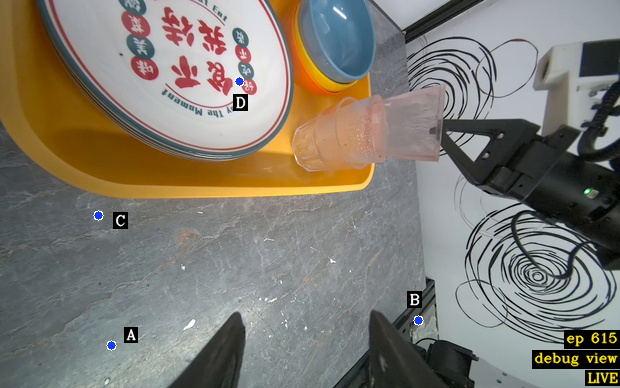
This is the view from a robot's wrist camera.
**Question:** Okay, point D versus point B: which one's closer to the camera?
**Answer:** point D

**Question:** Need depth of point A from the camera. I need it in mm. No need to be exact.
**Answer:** 177

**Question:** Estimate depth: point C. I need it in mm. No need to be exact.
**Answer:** 177

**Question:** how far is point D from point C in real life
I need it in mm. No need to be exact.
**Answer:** 173

